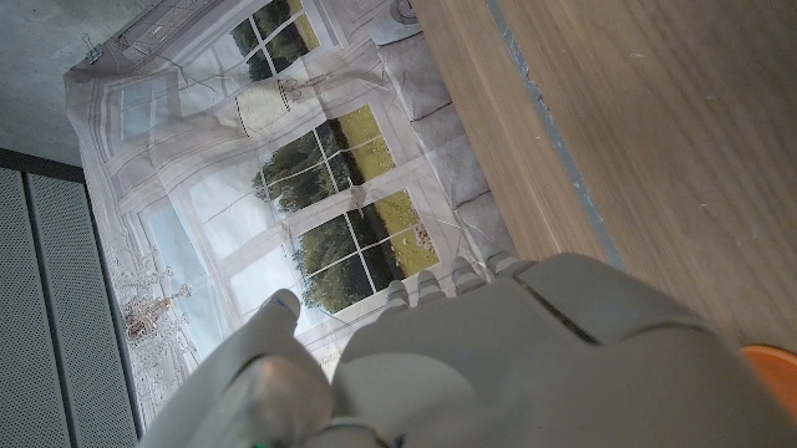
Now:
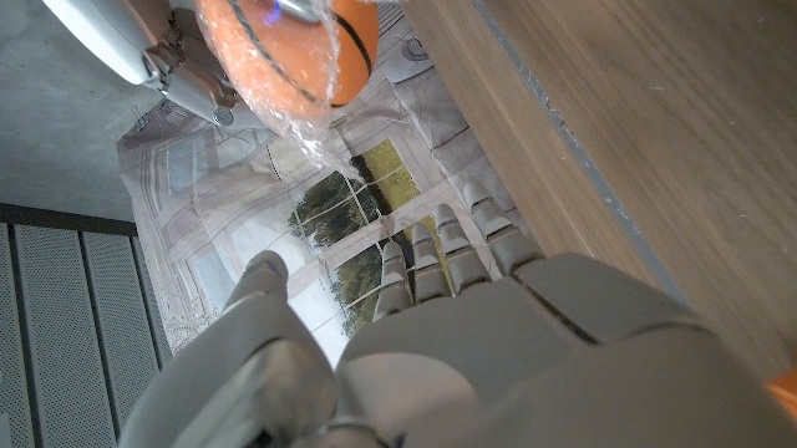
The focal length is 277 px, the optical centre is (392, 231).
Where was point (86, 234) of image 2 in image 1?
[31, 176]
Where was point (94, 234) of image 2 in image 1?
[40, 177]
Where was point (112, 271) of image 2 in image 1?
[63, 220]
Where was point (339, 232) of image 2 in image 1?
[306, 198]
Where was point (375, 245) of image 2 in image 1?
[343, 216]
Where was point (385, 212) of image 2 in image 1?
[357, 182]
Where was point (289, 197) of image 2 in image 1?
[256, 156]
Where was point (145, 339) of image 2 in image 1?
[98, 295]
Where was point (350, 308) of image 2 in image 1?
[312, 277]
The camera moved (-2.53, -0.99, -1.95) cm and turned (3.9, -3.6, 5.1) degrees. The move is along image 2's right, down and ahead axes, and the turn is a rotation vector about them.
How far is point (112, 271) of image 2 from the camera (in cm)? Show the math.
Same point in image 1: (63, 220)
Lens distortion: small
Corrected for the turn = (63, 220) rotated by (-3.9, 3.6, -5.1) degrees = (102, 266)
Parallax in x = 102 - 112 = -10 px
Pixels from centre = 102 - 392 = -290 px
Depth = (focal length × move right - pixels from centre × move ahead) / parallax = (277 × (-2.53) - (-290) × (-1.95)) / (-10) = (-700.81 - 565.5) / (-10) = -1266.31 / (-10) = 126.6 cm
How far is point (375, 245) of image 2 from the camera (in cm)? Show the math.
Same point in image 1: (343, 216)
Lens distortion: small
Corrected for the turn = (343, 216) rotated by (-3.9, 3.6, -5.1) degrees = (361, 239)
Parallax in x = 361 - 375 = -14 px
Pixels from centre = 361 - 392 = -31 px
Depth = (focal length × move right - pixels from centre × move ahead) / parallax = (277 × (-2.53) - (-31) × (-1.95)) / (-14) = (-700.81 - 60.45) / (-14) = -761.26 / (-14) = 54.4 cm
